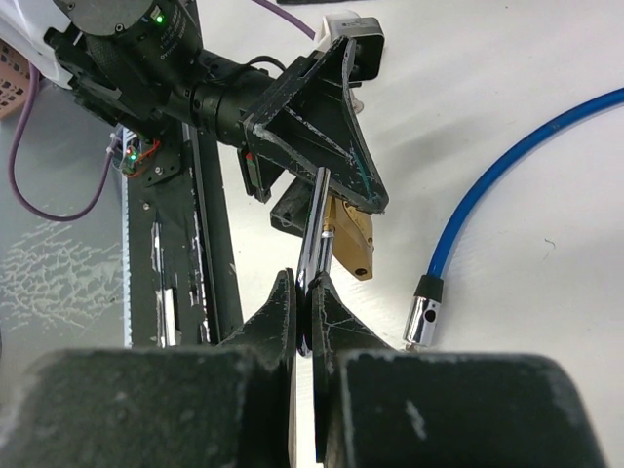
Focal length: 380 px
The camera depth at point (601,128) is 0.330 m.
The camera depth at point (273,72) is 0.513 m.
The camera depth at point (606,152) is 0.322 m.
The camera depth at point (120,219) is 0.545 m.
